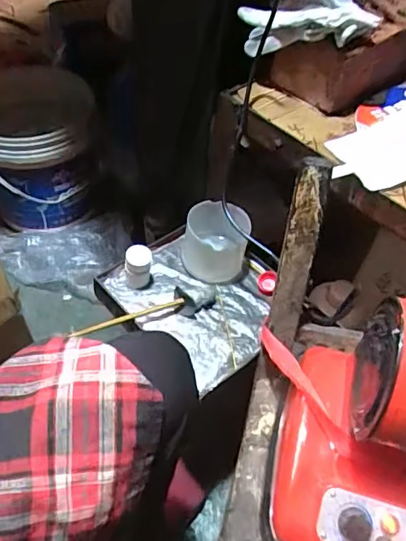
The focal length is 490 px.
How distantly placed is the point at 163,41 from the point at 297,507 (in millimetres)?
1021

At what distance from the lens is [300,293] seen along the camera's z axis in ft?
1.752

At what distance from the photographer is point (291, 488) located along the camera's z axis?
1.534 feet

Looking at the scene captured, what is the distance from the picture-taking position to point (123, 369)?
15.10 inches

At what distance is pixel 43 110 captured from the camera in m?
1.100

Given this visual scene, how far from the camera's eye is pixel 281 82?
0.639 metres

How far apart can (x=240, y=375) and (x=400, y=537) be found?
1.197 feet

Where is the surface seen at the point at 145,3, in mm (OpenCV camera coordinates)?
(-118, -550, 990)

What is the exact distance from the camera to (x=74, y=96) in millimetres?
1068

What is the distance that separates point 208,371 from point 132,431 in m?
0.242

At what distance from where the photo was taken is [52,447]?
0.360 m

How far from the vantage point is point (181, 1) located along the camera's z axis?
1008 millimetres

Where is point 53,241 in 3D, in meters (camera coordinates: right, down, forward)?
(-0.307, -0.059, 0.996)

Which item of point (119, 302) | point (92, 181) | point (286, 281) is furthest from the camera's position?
point (92, 181)

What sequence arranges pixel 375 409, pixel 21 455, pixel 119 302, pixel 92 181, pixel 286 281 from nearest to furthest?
1. pixel 21 455
2. pixel 375 409
3. pixel 286 281
4. pixel 119 302
5. pixel 92 181

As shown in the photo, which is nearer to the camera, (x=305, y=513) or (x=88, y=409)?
(x=88, y=409)

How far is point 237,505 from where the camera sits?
0.503 metres

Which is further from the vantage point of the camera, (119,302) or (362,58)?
(119,302)

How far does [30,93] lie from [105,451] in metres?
0.941

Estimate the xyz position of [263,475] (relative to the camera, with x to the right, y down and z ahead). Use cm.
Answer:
(6.3, 21.3, 51.8)

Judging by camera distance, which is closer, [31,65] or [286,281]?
[286,281]

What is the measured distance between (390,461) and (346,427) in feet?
0.175

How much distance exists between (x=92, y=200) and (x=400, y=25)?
2.163ft
